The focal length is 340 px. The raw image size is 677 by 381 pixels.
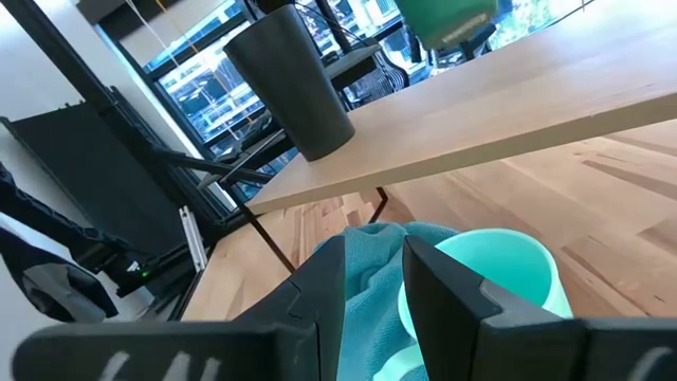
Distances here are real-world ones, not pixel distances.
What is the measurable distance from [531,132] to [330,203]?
486 millimetres

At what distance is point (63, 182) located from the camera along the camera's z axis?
2561 millimetres

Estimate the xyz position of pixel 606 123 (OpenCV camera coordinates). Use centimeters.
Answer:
(12.3, -3.2, 16.0)

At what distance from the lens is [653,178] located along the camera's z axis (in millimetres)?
307

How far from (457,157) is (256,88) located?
199mm

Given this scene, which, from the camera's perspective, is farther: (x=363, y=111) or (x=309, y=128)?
(x=363, y=111)

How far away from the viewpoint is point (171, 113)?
3380 mm

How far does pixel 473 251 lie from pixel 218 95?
357.5cm

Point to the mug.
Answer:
(497,275)

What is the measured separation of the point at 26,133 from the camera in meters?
2.470

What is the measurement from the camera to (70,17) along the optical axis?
9.411 feet

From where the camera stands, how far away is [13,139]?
2.431 m

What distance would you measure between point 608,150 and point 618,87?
24.8 cm

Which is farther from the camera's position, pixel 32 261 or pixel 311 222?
pixel 32 261

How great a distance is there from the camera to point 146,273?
83.6cm

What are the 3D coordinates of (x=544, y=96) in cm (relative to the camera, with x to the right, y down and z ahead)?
(11.8, -5.6, 20.2)

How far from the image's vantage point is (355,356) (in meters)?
0.293

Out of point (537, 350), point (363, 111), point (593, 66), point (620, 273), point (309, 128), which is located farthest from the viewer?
point (363, 111)
